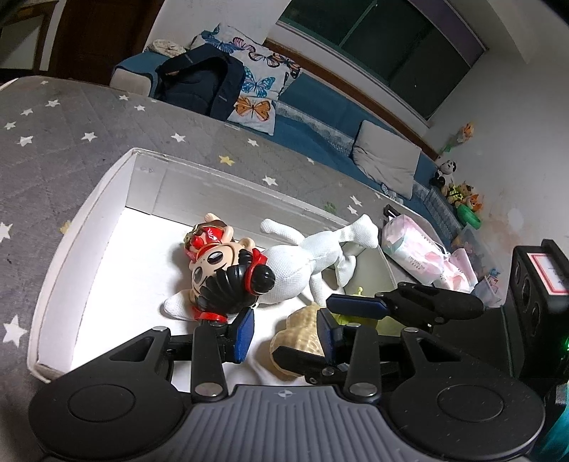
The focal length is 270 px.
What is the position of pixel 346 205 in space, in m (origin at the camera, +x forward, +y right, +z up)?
(0.476, 0.108, 0.080)

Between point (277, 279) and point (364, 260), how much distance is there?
0.441ft

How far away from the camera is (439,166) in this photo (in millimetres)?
2185

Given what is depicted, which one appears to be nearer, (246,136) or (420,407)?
(420,407)

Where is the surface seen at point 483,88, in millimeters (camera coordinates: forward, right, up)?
(1784, 2034, 1678)

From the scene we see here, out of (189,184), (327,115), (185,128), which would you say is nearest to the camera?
(189,184)

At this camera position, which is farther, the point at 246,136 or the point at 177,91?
the point at 177,91

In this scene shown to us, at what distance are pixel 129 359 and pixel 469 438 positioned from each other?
0.097 meters

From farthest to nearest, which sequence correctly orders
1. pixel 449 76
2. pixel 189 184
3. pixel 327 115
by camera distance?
pixel 449 76 > pixel 327 115 > pixel 189 184

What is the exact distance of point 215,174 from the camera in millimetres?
217

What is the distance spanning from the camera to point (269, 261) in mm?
219

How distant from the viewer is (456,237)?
1.756 metres

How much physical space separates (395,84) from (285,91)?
1471mm

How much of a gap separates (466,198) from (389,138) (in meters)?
0.926

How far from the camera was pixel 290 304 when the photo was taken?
0.847ft

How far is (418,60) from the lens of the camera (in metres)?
1.941

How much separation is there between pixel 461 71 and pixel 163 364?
339.8cm

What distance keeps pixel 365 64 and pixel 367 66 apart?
0.088ft

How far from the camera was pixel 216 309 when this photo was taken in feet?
0.554

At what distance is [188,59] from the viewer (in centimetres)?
77.0

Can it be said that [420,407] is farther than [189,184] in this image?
No

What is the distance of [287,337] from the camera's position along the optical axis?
18.7cm

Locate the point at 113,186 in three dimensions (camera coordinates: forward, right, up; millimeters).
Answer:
(160, -128, 47)
